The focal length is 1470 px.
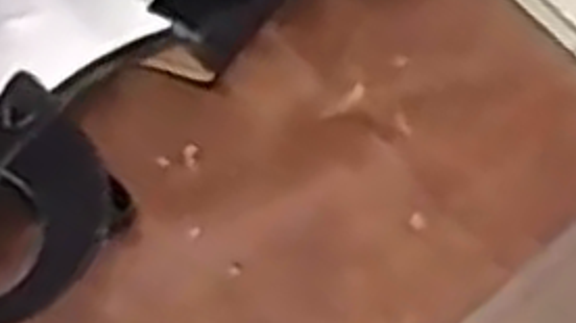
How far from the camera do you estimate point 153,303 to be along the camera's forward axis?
49.1 centimetres

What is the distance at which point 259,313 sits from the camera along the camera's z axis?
0.490 m

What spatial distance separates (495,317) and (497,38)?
113 millimetres

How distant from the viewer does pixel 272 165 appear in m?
0.516

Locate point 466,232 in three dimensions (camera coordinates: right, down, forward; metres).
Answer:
(0.061, 0.024, 0.504)

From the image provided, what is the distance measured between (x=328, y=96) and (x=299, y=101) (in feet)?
0.035

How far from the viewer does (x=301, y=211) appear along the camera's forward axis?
0.509 meters

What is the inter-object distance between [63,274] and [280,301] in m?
0.072

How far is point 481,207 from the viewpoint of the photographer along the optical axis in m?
0.509

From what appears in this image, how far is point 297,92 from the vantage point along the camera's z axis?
20.83 inches

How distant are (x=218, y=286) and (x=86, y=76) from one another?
8.2 cm

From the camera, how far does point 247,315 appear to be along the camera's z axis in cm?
48.9

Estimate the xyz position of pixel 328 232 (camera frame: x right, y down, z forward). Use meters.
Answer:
(0.014, 0.024, 0.505)

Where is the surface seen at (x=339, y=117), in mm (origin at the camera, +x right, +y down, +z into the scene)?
(18, -16, 525)

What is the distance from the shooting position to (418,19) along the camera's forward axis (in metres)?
0.549

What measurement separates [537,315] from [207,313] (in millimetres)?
108

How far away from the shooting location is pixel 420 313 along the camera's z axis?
1.603 feet

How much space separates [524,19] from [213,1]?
4.65 inches
